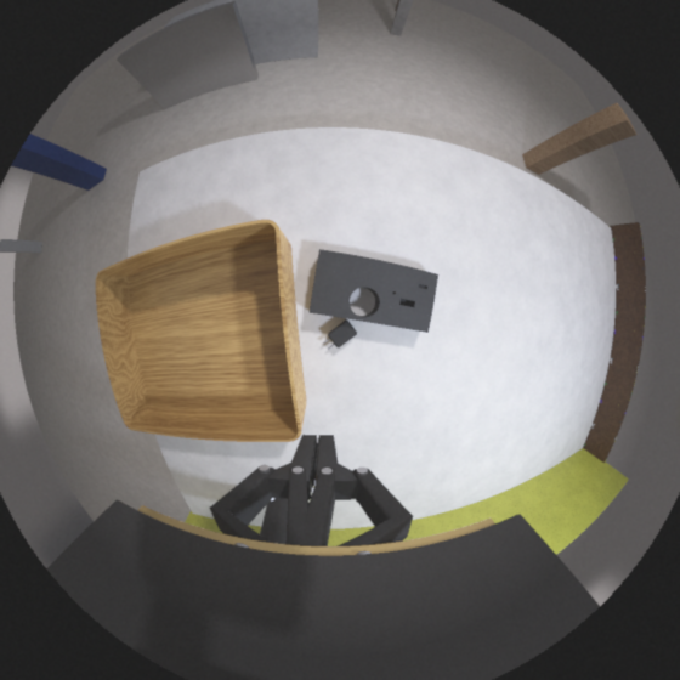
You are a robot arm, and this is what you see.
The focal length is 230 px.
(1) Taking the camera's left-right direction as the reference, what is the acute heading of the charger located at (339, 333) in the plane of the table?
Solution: 37 degrees
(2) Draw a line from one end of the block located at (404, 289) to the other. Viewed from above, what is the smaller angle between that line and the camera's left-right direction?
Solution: 9 degrees
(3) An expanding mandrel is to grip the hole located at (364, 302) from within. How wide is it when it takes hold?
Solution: 0.050 meters
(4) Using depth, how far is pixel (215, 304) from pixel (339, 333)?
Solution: 0.238 meters
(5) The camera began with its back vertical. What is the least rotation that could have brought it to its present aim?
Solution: 79 degrees
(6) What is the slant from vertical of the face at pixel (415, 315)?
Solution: 90 degrees
